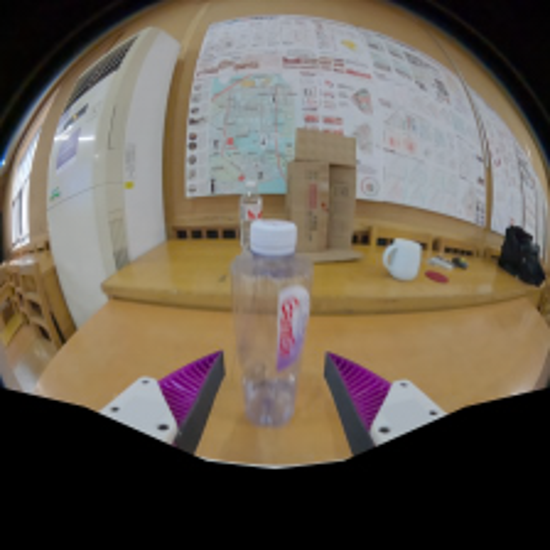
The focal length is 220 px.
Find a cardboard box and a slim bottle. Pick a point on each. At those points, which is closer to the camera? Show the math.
Cardboard box: pixel (322, 173), depth ≈ 59.3 cm
Slim bottle: pixel (271, 286), depth ≈ 13.6 cm
Comparison: 13.6 < 59.3
Answer: slim bottle
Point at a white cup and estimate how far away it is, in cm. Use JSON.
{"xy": [401, 259], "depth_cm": 48.8}
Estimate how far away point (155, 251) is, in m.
0.70
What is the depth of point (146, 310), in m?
0.43
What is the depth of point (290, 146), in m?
0.74
